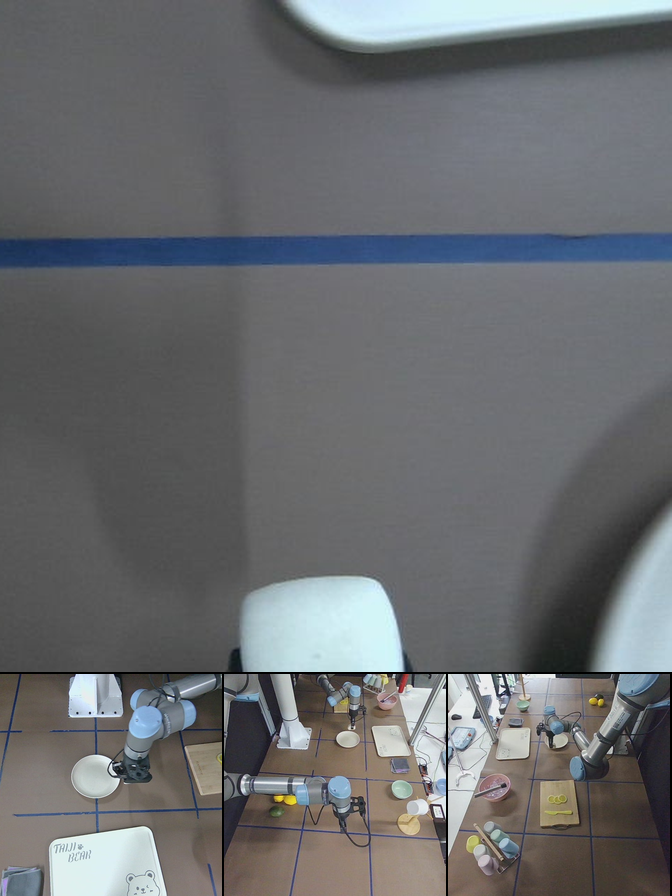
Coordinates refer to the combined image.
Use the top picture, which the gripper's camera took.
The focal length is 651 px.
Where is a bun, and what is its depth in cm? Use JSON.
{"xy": [322, 623], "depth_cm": 13.4}
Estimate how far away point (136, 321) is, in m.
0.22
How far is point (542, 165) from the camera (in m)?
0.23
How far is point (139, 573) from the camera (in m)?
0.22
